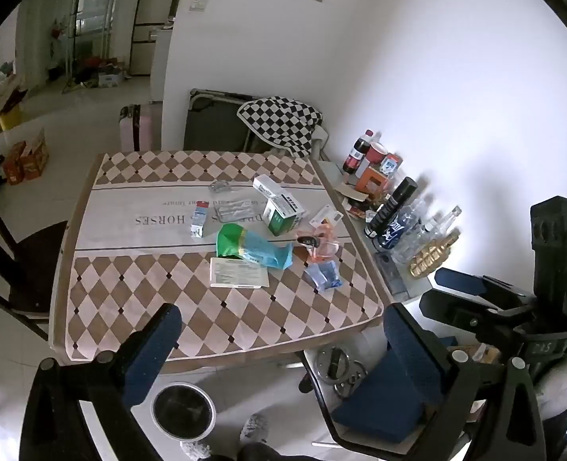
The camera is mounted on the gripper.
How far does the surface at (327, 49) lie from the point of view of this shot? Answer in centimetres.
Approximately 111.3 cm.

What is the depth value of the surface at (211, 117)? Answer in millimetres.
Maybe 1268 mm.

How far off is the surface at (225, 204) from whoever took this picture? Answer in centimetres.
About 70.5 cm from the camera.

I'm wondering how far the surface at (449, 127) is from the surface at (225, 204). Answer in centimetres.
~81.6 cm

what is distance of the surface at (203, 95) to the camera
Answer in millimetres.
It's roughly 1181 mm from the lens.

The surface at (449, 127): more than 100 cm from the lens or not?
no

